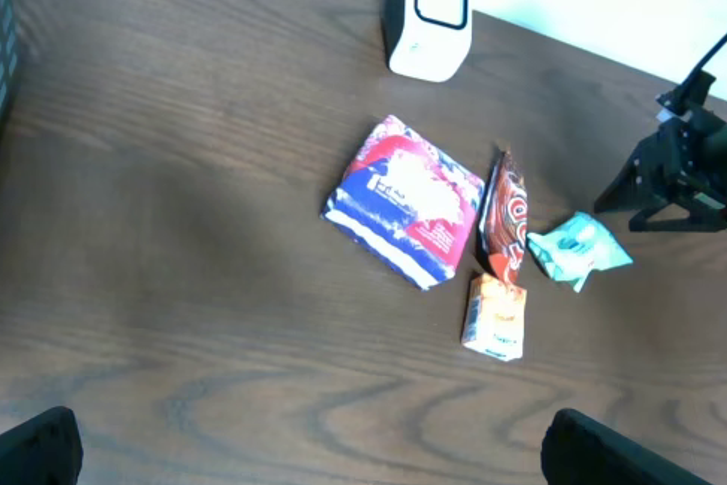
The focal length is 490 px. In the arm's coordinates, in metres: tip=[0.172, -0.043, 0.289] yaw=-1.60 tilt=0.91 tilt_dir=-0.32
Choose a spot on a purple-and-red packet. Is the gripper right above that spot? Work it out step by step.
Purple-and-red packet: at (405, 197)
Spot straight below the gripper: (164, 459)
Error right in the picture ~ 0.182 m
Error up in the picture ~ 0.227 m
Picture right, in the arm's axes = (cos(yaw), sin(yaw)) = (cos(-1.60), sin(-1.60)) = (-0.029, -1.000)
Picture up, in the arm's axes = (-sin(yaw), cos(yaw)) = (1.000, -0.029)
Move = error right * picture right + error up * picture up = 0.182 * (-0.029, -1.000) + 0.227 * (1.000, -0.029) = (0.222, -0.189) m
Goal = tip + move = (0.172, -0.043) + (0.222, -0.189) = (0.394, -0.232) m
Distance to move = sqrt(0.222**2 + (-0.189)**2) = 0.292 m
Lined up (within 0.02 m)? 0.292 >= 0.02, so no
